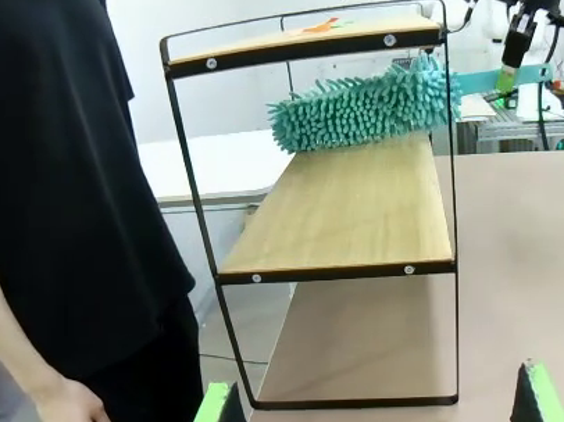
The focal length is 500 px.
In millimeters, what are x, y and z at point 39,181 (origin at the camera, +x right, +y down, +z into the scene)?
(-283, -38, 539)

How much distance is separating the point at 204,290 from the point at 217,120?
1.058 metres

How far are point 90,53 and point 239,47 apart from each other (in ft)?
1.241

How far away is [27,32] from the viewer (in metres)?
0.508

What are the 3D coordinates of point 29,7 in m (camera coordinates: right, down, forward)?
(-0.308, -0.246, 0.519)

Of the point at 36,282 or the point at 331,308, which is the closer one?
the point at 36,282

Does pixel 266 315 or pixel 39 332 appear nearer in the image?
pixel 39 332

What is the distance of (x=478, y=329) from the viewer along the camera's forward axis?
0.528m

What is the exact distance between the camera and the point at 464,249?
2.322 ft

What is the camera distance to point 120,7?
6.429 ft

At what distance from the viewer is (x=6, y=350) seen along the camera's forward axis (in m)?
0.495

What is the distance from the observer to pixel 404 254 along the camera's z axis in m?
0.395

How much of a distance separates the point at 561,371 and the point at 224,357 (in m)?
1.690

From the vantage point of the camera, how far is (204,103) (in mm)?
2745

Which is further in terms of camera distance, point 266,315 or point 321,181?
point 266,315

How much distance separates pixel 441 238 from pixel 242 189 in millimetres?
789

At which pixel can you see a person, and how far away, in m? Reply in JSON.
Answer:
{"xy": [20, 143], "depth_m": 0.516}

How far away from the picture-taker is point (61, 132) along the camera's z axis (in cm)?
55.8
